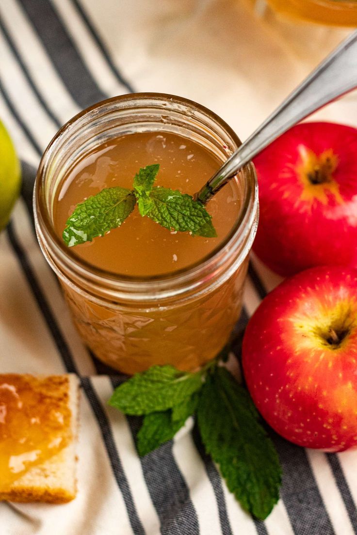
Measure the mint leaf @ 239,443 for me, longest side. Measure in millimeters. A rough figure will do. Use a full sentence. The span of the mint leaf @ 239,443 along its longest direction is 54 mm.
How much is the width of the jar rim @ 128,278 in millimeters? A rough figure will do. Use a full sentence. In reality, the jar rim @ 128,278 is 69 mm wide.
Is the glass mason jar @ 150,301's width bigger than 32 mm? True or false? True.
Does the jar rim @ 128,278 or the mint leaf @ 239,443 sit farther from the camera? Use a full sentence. Comparing how far the jar rim @ 128,278 and the mint leaf @ 239,443 are from the camera, the farther is the mint leaf.
